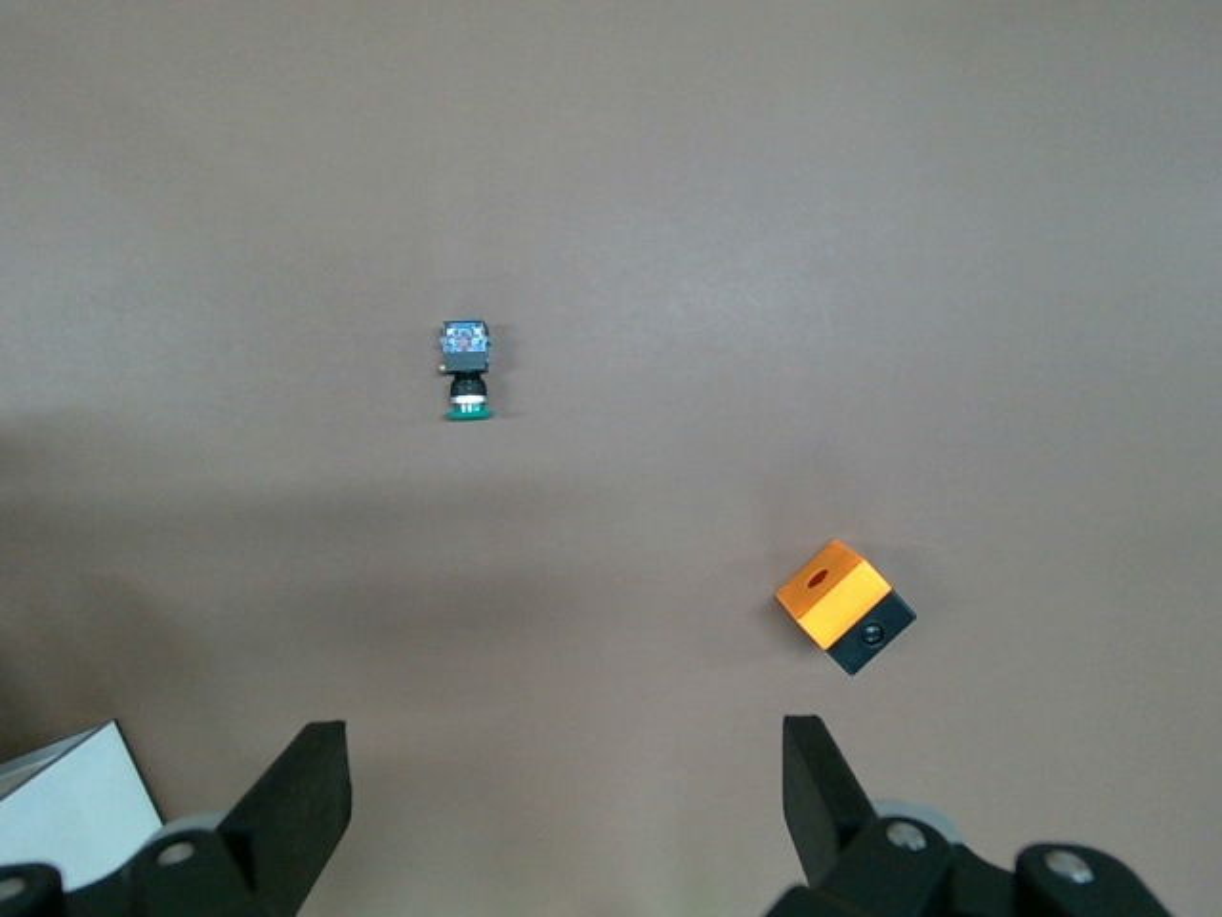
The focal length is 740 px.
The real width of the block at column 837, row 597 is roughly 9.1 cm.
